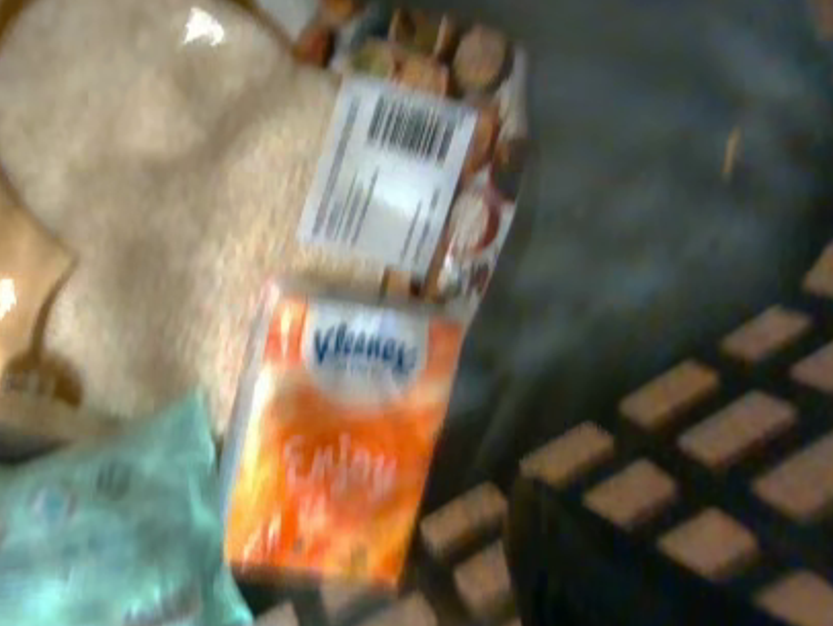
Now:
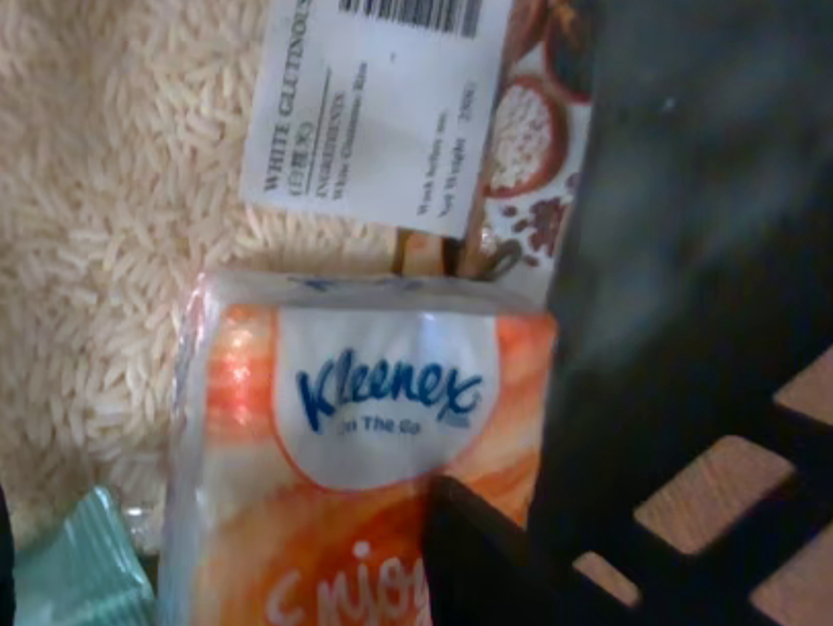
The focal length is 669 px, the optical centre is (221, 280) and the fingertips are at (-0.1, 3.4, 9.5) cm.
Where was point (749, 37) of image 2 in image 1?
[637, 176]
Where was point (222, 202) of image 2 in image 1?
[286, 238]
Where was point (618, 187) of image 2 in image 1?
[540, 260]
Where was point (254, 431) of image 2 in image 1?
[289, 358]
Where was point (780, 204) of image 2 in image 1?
[653, 283]
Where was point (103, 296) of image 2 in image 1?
[213, 281]
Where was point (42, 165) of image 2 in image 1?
[189, 205]
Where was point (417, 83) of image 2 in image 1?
[406, 184]
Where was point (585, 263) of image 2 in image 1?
[513, 305]
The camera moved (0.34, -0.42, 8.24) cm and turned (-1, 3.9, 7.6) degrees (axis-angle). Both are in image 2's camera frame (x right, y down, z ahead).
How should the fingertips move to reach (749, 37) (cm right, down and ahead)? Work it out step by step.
In image 1: (637, 176)
Lens distortion: small
Corrected for the turn = (637, 176) rotated by (1, -3.9, -7.6) degrees = (560, 119)
Shift in x = 560 - 749 = -189 px
Pixels from centre = 560 - 221 = 339 px
Depth = (focal length × move right - pixels from centre × move ahead) / shift = (669 × 0.34 - 339 × 8.24) / (-189) = (227.46 - 2793.36) / (-189) = -2565.9 / (-189) = 13.6 cm
Right of the camera ≈ 10.9 cm
Down from the camera ≈ -5.0 cm
Offset = (right, down, depth) - fingertips = (10.9, -5.0, 13.6) - (-0.1, 3.4, 9.5) = (11.0, -8.4, 4.1) cm
Would the fingertips close on that exact spot? no
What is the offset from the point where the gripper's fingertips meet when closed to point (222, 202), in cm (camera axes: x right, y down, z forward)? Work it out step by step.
In image 1: (286, 238)
Lens distortion: small
Corrected for the turn = (286, 238) rotated by (1, -3.9, -7.6) degrees = (234, 221)
Shift in y = 221 - 202 = 19 px
Pixels from centre = 221 - 280 = -59 px
Depth = (focal length × move down - pixels from centre × move ahead) / shift = (669 × (-0.42) - (-59) × 8.24) / 19 = (-280.98 - (-486.16)) / 19 = 205.18 / 19 = 10.8 cm
Right of the camera = (x - centre x) × depth / focal length = (222 - 221) × 10.8 / 669 = 0.0 cm
Down from the camera = (y - centre y) × depth / focal length = (202 - 280) × 10.8 / 669 = -1.3 cm
Offset = (right, down, depth) - fingertips = (0.0, -1.3, 10.8) - (-0.1, 3.4, 9.5) = (0.1, -4.7, 1.3) cm
Would the fingertips close on that exact spot? no
